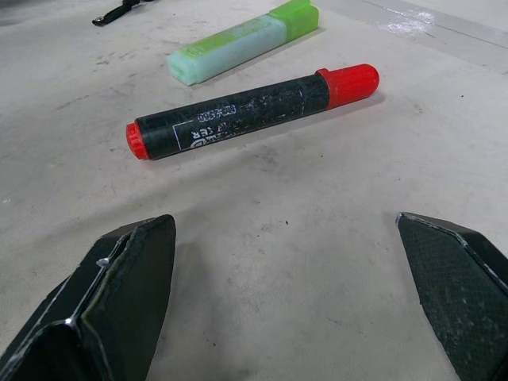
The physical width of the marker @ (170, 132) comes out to 1.7 centimetres.
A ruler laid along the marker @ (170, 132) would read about 12.1 centimetres.
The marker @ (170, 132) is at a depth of 12.7 centimetres.
